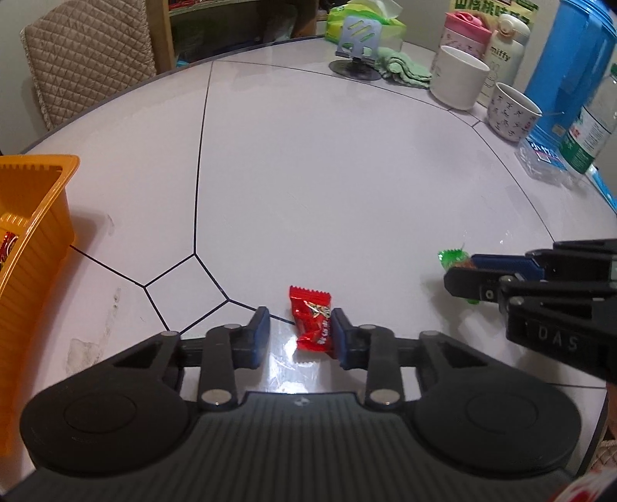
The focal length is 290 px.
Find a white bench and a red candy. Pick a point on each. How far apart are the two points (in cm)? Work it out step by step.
White bench: at (347, 173), depth ≈ 25.5 cm
Red candy: at (313, 323), depth ≈ 15.5 cm
Difference in the image plane ≈ 11.3 cm
Depth difference = 25.5 − 15.5 = 10.0 cm
Total distance = √(difference in the image plane² + depth difference²) = √(11.3² + 10.0²) = 15.1 cm
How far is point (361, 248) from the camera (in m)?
0.210
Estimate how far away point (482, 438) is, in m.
0.039
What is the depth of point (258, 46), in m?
0.456
